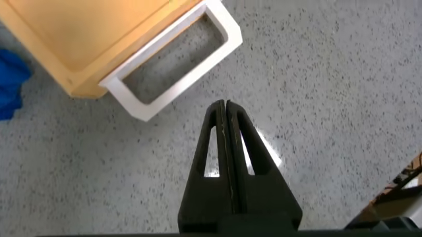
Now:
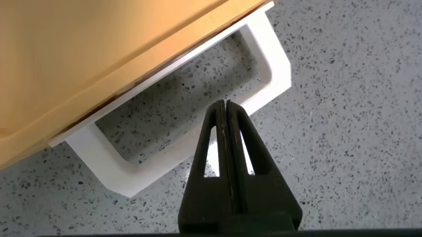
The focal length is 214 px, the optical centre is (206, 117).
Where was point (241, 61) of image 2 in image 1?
[213, 36]
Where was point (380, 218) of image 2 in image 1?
[346, 148]
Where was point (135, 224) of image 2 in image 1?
[153, 156]
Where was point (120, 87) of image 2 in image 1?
[134, 41]
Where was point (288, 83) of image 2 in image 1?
[240, 40]
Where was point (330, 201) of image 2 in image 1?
[300, 135]
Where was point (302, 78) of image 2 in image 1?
[261, 42]
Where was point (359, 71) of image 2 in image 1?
[305, 33]
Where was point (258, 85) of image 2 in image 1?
[221, 45]
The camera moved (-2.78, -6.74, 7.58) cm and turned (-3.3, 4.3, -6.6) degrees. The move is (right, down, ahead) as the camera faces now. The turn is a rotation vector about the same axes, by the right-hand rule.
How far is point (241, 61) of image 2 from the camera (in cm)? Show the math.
Same point in image 1: (213, 36)
Lens distortion: small
Without the rotation = (213, 36) rotated by (3.3, -4.3, 6.6) degrees = (207, 22)
Shift in y = 22 - 61 = -39 px
Pixels from centre = 22 - 117 = -95 px
Depth = (focal length * move down - pixels from centre * move ahead) / shift = (214 * (-6.74) - (-95) * 7.58) / (-39) = (-1442.36 - (-720.1)) / (-39) = -722.26 / (-39) = 18.5 cm
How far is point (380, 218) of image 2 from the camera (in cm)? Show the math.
Same point in image 1: (346, 148)
Lens distortion: small
Without the rotation = (346, 148) rotated by (3.3, -4.3, 6.6) degrees = (320, 149)
Shift in y = 149 - 218 = -69 px
Pixels from centre = 149 - 117 = 32 px
Depth = (focal length * move down - pixels from centre * move ahead) / shift = (214 * (-6.74) - 32 * 7.58) / (-69) = (-1442.36 - 242.56) / (-69) = -1684.92 / (-69) = 24.4 cm
